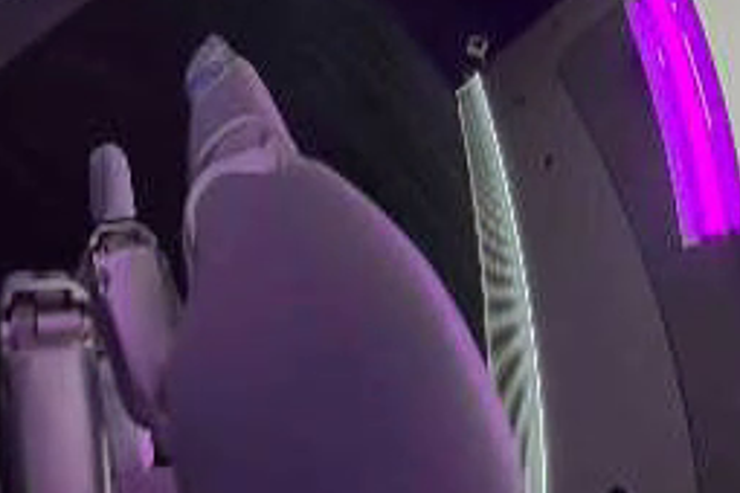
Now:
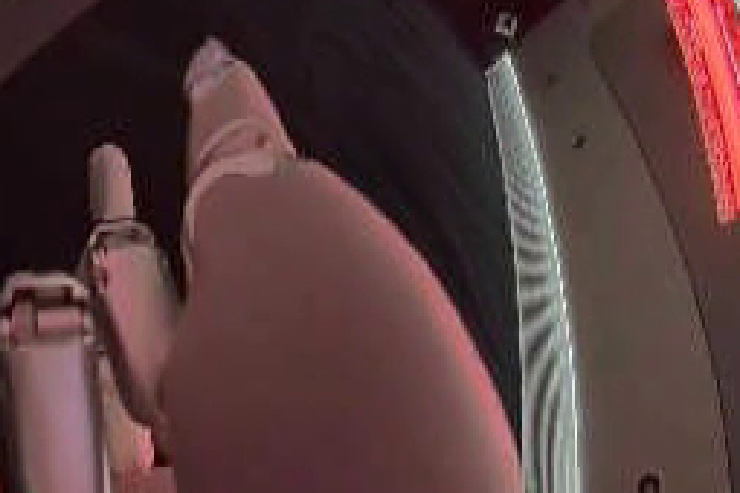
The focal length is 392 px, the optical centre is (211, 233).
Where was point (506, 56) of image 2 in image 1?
[477, 77]
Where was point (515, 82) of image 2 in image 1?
[485, 103]
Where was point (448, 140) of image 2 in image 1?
[416, 160]
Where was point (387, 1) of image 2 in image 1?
[358, 22]
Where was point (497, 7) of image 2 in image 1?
[468, 29]
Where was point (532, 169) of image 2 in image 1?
[500, 189]
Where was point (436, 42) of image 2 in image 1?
[407, 62]
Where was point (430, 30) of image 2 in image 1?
[401, 51]
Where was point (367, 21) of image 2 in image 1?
[337, 42]
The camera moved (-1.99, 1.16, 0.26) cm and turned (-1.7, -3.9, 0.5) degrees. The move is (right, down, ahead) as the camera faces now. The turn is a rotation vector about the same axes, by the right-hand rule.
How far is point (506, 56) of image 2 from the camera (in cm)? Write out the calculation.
In image 1: (477, 77)
Lens distortion: too large to triangulate
Depth ≈ 218.8 cm
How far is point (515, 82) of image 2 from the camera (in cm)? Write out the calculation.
In image 1: (485, 103)
Lens distortion: too large to triangulate
Depth ≈ 203.9 cm
